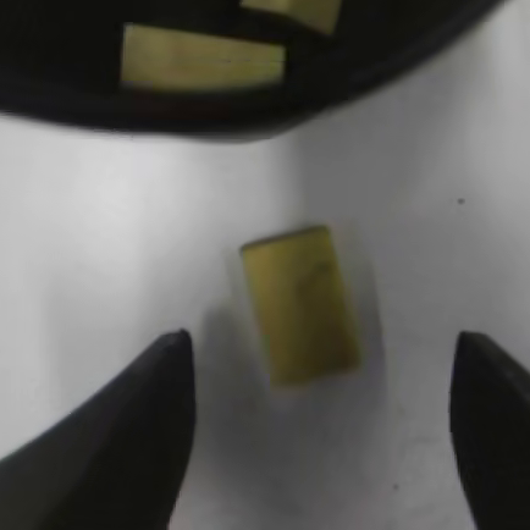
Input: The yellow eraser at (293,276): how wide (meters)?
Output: About 0.022 m across.
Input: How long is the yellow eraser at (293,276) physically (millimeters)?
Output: around 34 mm
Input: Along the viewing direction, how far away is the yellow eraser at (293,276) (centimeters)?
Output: That's 13.9 cm.
